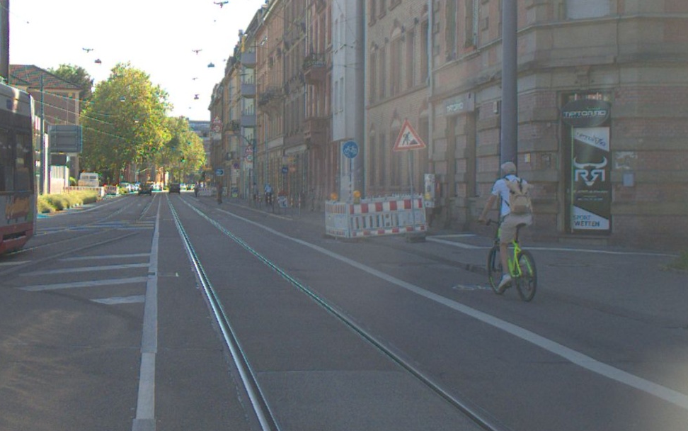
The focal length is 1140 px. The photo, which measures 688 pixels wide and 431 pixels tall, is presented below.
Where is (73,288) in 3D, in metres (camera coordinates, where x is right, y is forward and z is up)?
(-3.80, 15.84, -0.98)

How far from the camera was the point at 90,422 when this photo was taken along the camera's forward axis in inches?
281

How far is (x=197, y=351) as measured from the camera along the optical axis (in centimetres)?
1039

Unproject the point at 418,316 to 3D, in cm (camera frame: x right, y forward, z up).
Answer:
(86, 1354, -112)

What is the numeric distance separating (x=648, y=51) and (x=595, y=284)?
30.7ft

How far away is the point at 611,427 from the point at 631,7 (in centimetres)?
1975

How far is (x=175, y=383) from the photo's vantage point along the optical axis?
8.72 metres

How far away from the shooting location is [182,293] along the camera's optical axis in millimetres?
15650

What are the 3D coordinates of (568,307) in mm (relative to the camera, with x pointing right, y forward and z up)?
(2828, 14911, -1103)

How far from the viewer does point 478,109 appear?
33.3 metres

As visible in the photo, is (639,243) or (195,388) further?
(639,243)

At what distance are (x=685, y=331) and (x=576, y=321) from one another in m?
1.14

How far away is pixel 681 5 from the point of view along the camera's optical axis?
1022 inches

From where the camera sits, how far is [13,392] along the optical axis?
26.6ft

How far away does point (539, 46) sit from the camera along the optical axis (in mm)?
27165

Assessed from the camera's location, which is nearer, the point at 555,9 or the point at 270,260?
the point at 270,260

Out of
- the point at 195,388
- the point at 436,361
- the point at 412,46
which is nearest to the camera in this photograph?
the point at 195,388

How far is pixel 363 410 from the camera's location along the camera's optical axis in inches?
312

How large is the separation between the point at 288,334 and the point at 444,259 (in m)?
12.8

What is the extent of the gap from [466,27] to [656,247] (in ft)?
34.6

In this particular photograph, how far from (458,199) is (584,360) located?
24015mm

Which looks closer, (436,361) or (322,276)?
(436,361)

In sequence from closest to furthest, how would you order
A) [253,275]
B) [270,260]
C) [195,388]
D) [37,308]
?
[195,388] < [37,308] < [253,275] < [270,260]
